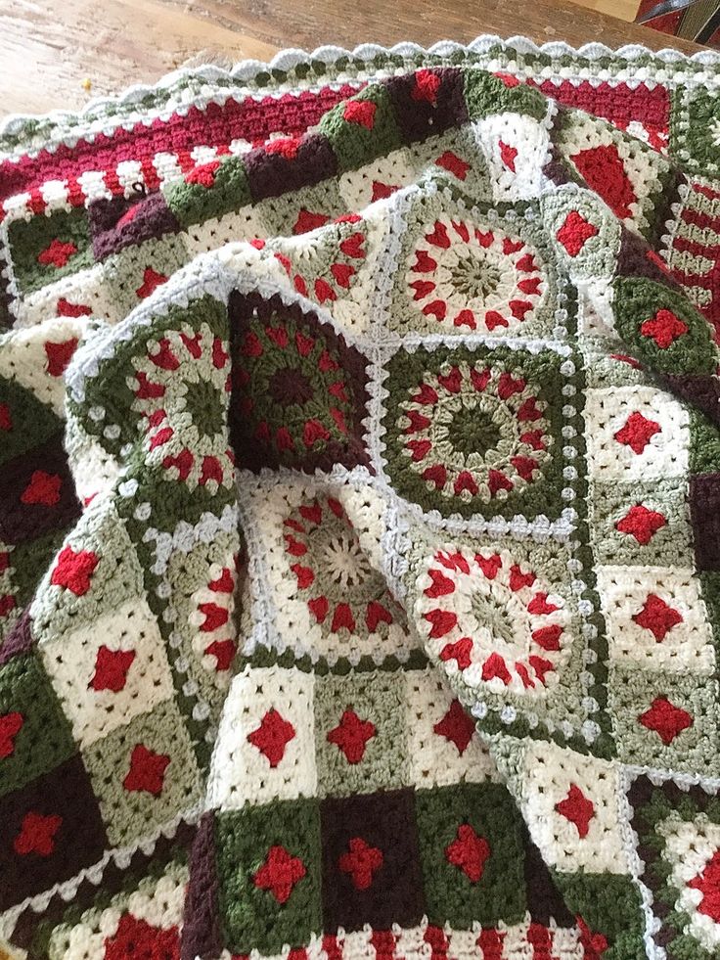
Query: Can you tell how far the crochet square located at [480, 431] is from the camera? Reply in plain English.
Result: The photo places the crochet square located at [480, 431] at a depth of 40 inches.
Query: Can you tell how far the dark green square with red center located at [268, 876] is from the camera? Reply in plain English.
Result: The photo places the dark green square with red center located at [268, 876] at a depth of 34 inches.
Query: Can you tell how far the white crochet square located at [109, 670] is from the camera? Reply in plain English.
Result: The photo places the white crochet square located at [109, 670] at a depth of 35 inches.
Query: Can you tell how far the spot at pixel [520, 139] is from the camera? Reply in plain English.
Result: The photo places the spot at pixel [520, 139] at a depth of 42 inches.
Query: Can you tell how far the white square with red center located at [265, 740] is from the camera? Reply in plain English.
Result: The photo places the white square with red center located at [265, 740] at a depth of 35 inches.
